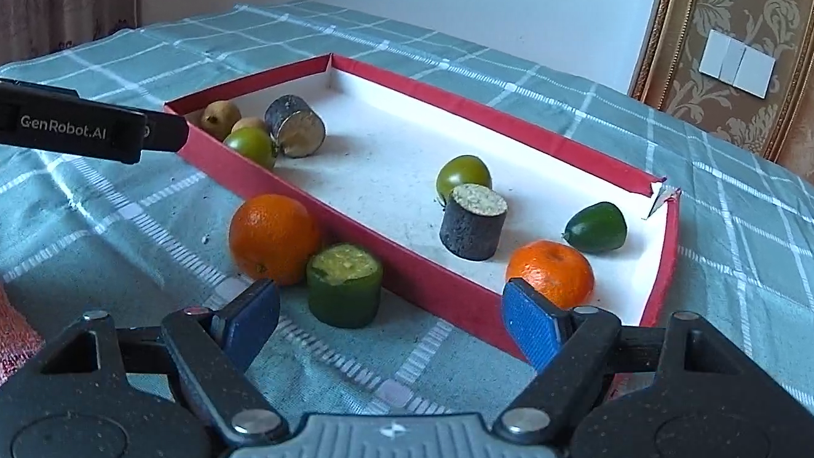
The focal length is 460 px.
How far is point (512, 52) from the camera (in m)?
0.879
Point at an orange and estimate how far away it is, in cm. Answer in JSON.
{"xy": [275, 236], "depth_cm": 19.6}
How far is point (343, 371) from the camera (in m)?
0.176
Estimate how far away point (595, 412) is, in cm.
5.5
